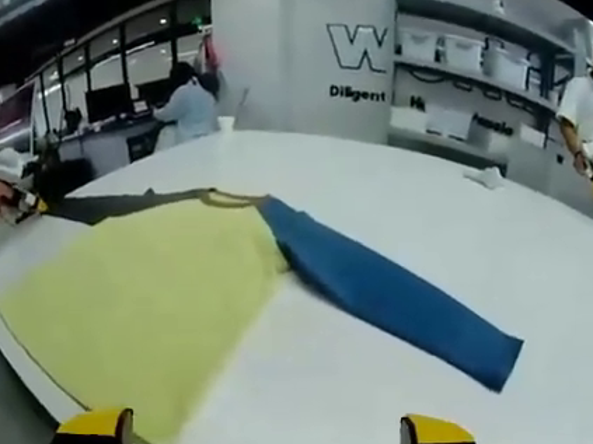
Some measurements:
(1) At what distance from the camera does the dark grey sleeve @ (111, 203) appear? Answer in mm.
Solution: around 543 mm
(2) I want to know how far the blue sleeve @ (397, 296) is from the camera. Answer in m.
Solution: around 0.313 m
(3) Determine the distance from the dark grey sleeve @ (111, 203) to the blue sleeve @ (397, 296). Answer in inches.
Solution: around 22.3 in
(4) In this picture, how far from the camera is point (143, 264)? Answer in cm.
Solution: around 34.4 cm
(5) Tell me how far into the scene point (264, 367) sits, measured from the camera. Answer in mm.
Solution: around 224 mm
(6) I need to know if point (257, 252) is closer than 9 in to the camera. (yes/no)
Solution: no
